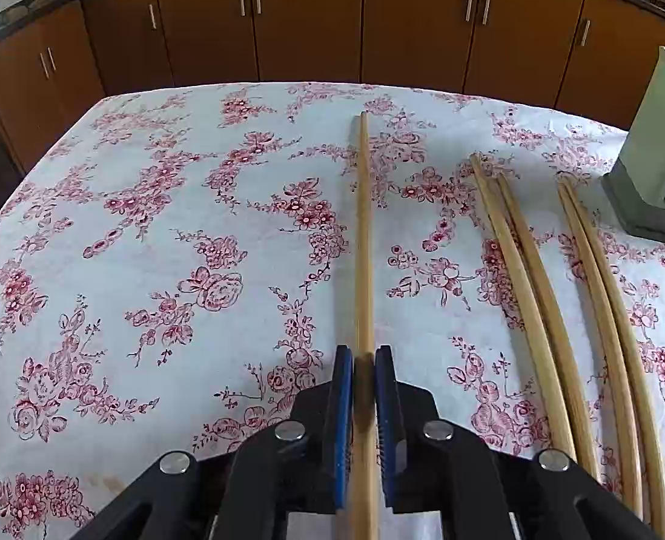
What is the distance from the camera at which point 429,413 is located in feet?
0.276

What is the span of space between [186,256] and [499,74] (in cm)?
135.6

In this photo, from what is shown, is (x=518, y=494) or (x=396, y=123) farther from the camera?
(x=396, y=123)

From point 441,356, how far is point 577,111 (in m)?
1.521

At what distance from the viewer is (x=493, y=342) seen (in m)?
0.134

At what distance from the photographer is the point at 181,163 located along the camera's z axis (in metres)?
0.212

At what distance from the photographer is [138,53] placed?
1.187m

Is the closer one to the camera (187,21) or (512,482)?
(512,482)

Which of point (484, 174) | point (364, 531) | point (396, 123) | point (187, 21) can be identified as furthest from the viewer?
point (187, 21)

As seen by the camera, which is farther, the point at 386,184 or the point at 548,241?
the point at 386,184

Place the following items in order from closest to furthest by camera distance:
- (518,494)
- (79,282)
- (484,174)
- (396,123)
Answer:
(518,494)
(79,282)
(484,174)
(396,123)

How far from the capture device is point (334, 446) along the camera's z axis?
73 mm

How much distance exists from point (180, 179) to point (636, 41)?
1.569 m

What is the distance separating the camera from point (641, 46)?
2.743 feet

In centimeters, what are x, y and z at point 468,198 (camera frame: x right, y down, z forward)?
(7.1, -3.8, 18.6)

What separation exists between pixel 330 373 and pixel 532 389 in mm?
76

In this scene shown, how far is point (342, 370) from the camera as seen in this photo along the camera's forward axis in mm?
106

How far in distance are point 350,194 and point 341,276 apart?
0.053 meters

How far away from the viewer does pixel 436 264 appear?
6.27 inches

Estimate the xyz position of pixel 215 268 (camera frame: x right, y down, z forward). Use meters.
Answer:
(-0.052, -0.001, 0.161)

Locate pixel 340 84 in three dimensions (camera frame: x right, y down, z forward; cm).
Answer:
(0.4, -14.6, 27.0)

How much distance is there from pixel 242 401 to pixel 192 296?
0.052 meters

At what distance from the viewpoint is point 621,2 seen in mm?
743
